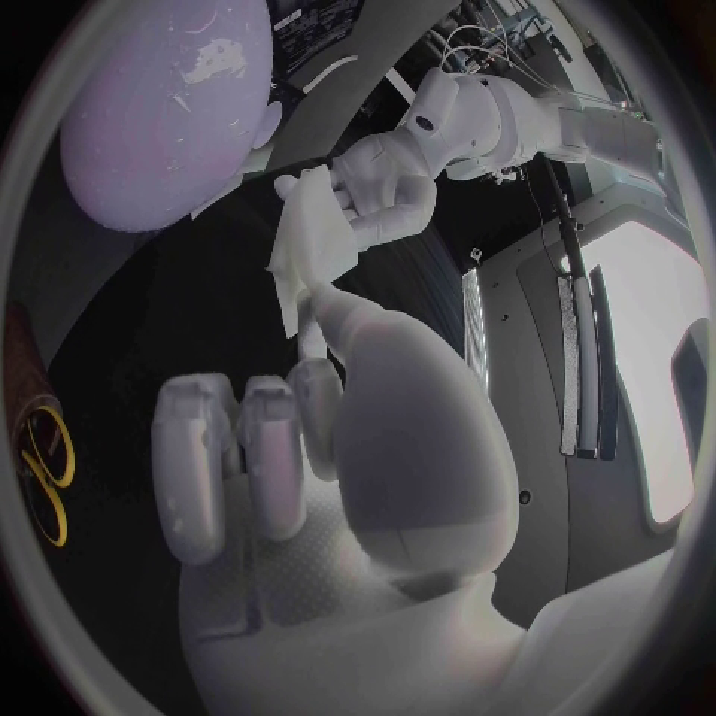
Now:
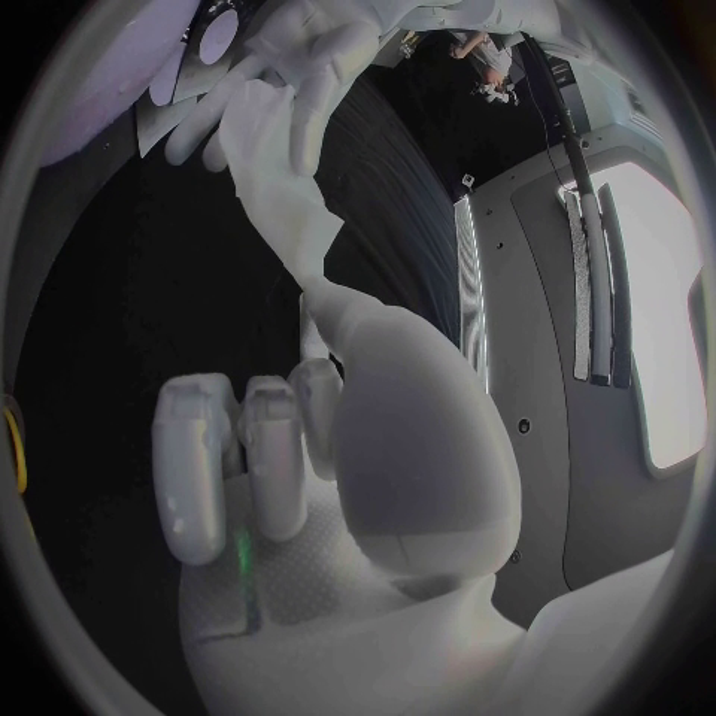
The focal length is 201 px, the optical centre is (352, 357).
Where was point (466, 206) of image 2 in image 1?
[473, 278]
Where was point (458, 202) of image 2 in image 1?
[467, 274]
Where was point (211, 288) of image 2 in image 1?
[234, 338]
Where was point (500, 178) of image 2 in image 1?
[507, 251]
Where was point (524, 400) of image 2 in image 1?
[524, 470]
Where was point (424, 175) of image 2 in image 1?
[435, 248]
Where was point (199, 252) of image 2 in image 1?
[226, 303]
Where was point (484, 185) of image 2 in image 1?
[491, 258]
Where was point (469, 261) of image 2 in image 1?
[475, 333]
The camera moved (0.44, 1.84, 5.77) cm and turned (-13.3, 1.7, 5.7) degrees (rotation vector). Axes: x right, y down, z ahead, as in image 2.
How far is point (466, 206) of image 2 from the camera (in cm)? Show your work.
In image 1: (473, 278)
Lens distortion: too large to triangulate
Depth by eye: about 208.0 cm
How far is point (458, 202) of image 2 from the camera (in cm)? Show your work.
In image 1: (467, 274)
Lens distortion: too large to triangulate
Depth by eye: about 220.7 cm
